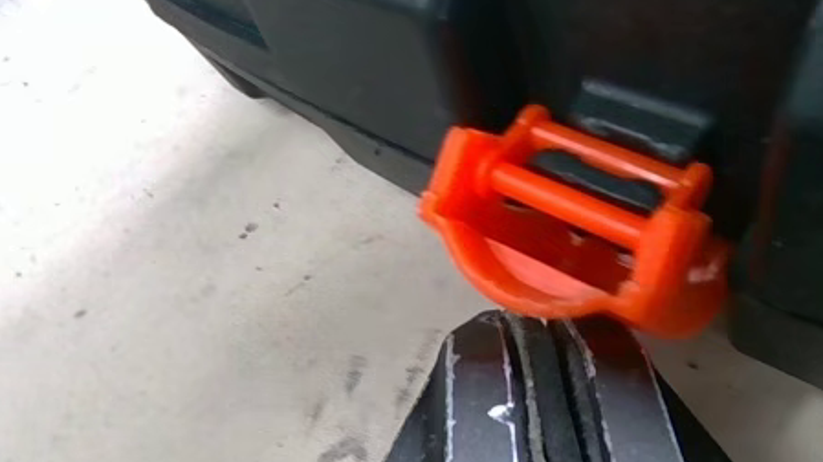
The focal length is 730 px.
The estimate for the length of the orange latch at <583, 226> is 1.3 inches.
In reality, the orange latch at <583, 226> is 0.7 inches wide.
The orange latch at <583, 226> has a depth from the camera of 2.7 inches.
